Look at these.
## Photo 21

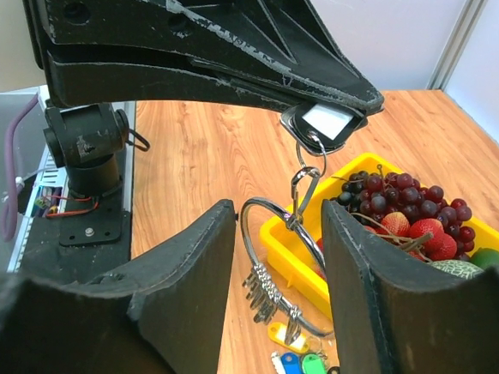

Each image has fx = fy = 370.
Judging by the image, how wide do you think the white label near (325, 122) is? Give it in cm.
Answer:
1.4
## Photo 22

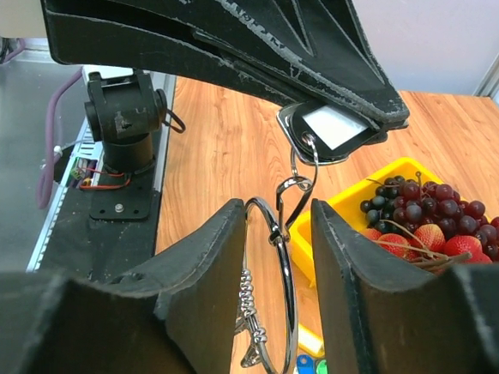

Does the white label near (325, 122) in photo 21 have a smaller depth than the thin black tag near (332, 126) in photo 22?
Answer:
no
